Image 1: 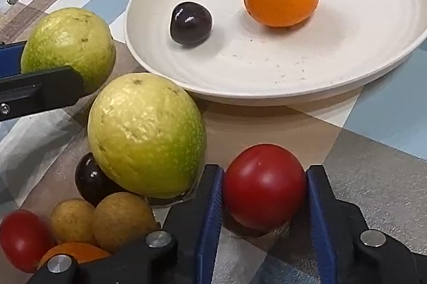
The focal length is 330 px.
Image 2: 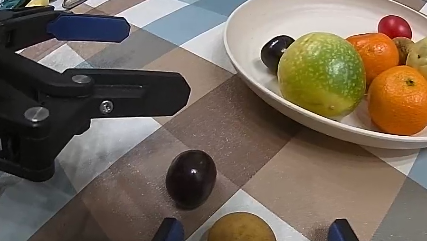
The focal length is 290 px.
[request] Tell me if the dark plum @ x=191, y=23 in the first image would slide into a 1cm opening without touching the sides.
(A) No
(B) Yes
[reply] (A)
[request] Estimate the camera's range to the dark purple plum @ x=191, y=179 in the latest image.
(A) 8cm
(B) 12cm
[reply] (B)
